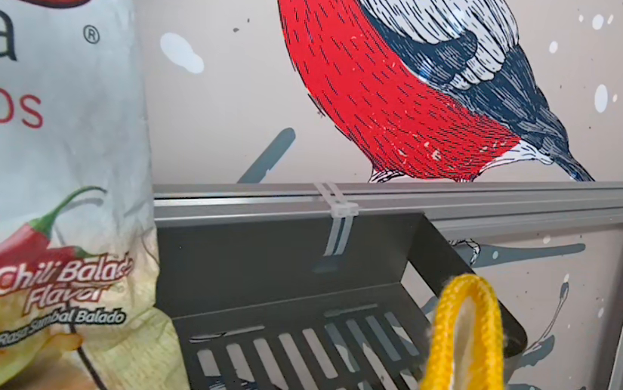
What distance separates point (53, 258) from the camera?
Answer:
183 mm
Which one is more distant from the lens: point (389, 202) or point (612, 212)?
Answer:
Point (612, 212)
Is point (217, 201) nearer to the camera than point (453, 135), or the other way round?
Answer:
Point (217, 201)
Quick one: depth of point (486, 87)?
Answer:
418 mm
